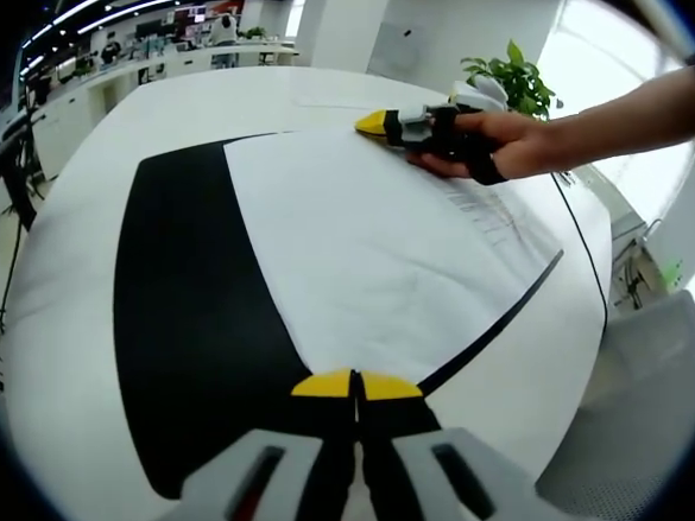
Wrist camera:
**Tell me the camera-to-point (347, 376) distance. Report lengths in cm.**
The depth is 10.0 cm.

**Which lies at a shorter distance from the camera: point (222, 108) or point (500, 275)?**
It's point (500, 275).

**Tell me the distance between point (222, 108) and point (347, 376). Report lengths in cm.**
Best guess: 44.1 cm.

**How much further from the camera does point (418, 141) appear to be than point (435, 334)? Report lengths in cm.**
Around 10.4 cm, I think.

